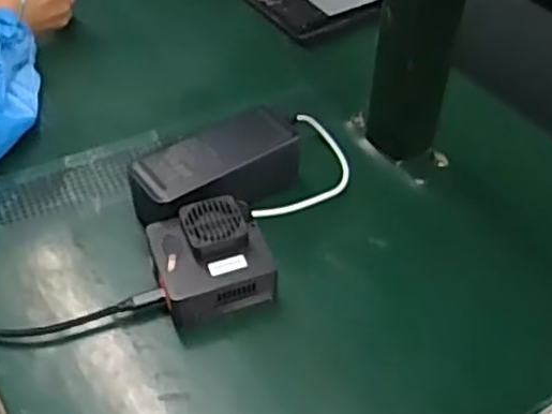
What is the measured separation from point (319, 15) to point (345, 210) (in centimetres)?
28.3

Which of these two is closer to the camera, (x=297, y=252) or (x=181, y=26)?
(x=297, y=252)

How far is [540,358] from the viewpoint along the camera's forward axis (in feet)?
1.57

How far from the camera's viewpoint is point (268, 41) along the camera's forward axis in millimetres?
726

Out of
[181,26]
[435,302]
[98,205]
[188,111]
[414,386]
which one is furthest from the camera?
[181,26]

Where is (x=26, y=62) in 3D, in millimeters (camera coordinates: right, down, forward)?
(-228, -132, 652)

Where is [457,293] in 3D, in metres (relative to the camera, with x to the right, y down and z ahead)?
(0.134, 0.064, 0.520)

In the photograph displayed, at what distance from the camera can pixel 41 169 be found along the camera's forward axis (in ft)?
1.96

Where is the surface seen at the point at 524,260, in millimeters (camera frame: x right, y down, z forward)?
(195, 42, 549)

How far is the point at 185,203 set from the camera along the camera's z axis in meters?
0.51

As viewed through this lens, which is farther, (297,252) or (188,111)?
(188,111)

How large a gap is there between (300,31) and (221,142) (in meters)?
0.25

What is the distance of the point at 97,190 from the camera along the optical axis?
58.3 centimetres

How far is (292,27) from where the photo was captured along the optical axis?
29.21 inches

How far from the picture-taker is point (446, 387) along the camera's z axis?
1.493ft

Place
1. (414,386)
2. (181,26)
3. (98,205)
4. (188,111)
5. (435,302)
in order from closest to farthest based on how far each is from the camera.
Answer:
(414,386) → (435,302) → (98,205) → (188,111) → (181,26)

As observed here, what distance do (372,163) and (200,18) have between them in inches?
11.54

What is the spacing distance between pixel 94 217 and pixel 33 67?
0.596 feet

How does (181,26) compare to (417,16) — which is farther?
(181,26)

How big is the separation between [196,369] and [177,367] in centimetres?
1.3

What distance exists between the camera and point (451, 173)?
0.59m

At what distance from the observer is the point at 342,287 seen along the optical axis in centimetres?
51.9

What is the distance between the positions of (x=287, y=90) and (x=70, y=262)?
10.30 inches
